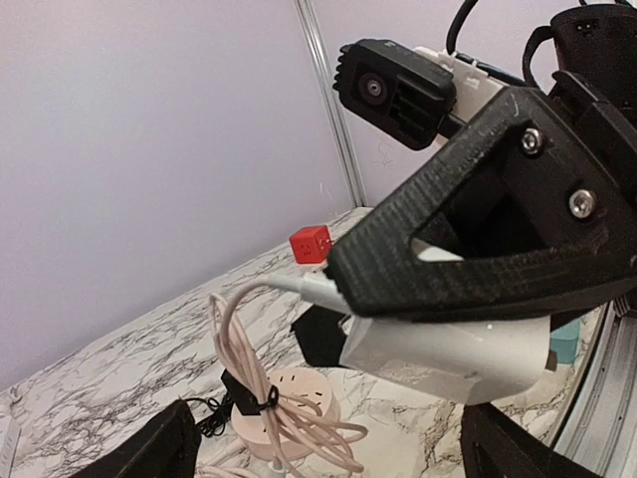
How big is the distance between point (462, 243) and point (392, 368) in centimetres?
4.2

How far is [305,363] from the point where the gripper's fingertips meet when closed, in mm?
300

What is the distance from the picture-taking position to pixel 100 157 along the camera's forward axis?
1.913 ft

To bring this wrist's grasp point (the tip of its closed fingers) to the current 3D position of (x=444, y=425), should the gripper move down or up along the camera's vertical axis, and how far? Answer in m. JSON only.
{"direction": "down", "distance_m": 0.099}

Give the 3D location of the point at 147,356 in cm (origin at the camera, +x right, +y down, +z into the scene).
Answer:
(-29.1, 18.1, 48.2)

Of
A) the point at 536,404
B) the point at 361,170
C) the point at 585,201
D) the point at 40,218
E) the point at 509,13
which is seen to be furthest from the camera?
the point at 361,170

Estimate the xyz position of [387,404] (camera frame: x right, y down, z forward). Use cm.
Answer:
(5.9, 14.8, 28.7)

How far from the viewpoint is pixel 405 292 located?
6.1 centimetres

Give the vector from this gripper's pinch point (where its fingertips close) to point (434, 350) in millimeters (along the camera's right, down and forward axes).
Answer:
(21, -33, -31)

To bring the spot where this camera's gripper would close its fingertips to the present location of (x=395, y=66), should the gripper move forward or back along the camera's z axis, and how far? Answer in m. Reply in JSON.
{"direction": "forward", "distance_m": 0.031}

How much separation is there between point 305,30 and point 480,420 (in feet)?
3.334

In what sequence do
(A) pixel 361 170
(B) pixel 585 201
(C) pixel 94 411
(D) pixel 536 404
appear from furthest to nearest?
(A) pixel 361 170 → (C) pixel 94 411 → (D) pixel 536 404 → (B) pixel 585 201

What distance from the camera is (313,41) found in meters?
0.847

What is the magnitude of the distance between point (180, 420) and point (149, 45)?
2.661ft

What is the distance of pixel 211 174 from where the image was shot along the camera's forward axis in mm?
741

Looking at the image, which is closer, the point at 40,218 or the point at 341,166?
the point at 40,218

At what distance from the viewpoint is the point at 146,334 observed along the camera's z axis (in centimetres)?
56.2

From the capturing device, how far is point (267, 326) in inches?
19.16

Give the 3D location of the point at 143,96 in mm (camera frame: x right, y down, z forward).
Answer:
(-399, -330, 620)

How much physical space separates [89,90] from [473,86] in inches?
29.65

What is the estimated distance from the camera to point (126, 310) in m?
0.648

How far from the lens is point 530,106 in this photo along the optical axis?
72 millimetres

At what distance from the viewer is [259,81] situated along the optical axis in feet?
2.565

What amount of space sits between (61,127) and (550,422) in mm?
885

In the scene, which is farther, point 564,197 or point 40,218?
point 40,218

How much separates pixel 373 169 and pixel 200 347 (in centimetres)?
66.3

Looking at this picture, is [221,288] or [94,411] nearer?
[94,411]
